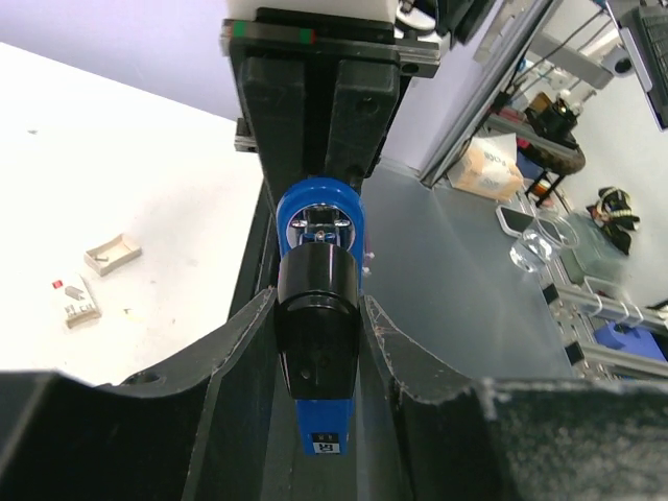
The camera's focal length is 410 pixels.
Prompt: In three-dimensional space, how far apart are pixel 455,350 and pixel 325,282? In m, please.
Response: 0.504 m

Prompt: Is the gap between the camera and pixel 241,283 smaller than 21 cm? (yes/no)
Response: No

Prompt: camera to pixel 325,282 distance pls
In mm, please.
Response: 127 mm

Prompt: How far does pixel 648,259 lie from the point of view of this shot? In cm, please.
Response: 216.8 cm

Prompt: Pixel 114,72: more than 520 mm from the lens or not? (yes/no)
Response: Yes

